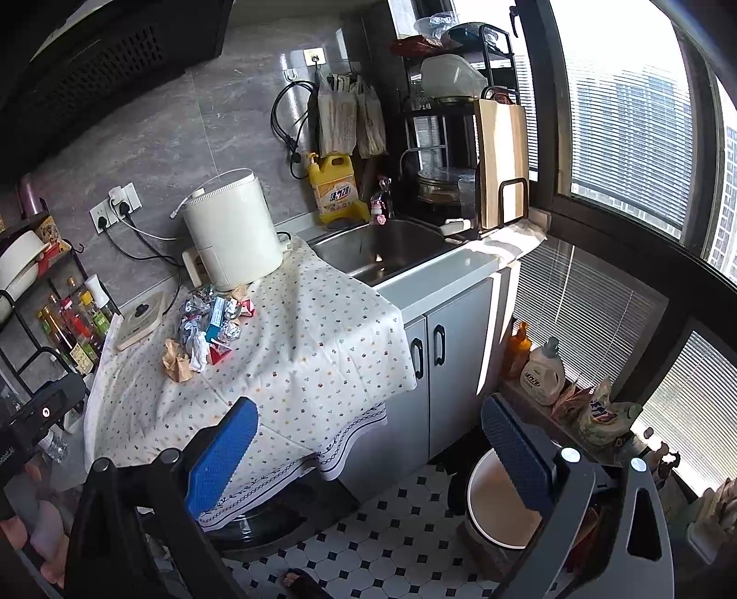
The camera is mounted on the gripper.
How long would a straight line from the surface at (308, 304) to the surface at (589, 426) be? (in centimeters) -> 87.0 centimeters
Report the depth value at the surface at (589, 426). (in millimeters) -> 616 millimeters
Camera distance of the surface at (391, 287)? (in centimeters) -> 55.2 centimeters
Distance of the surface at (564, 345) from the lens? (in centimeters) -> 77.2 centimeters
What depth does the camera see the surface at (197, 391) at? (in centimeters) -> 41.2 centimeters
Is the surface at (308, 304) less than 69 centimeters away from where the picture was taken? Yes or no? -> yes
